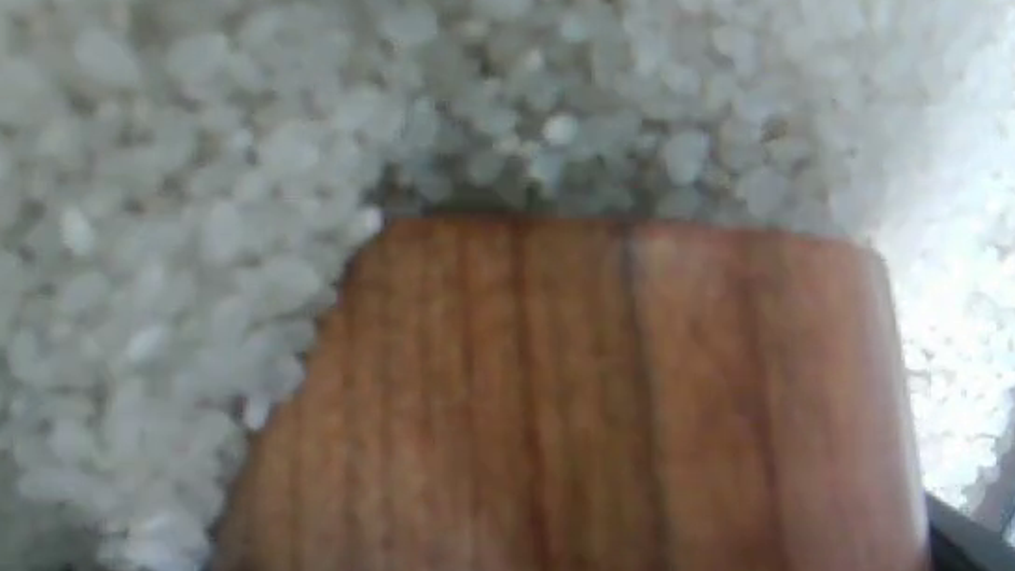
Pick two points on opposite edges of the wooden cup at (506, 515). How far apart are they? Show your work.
Real size ≈ 6.8 cm
Edges: (224, 515), (926, 515)
Apparent size = 926 - 224 = 702 px
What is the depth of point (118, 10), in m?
0.075
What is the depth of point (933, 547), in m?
0.097
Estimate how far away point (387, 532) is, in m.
0.077
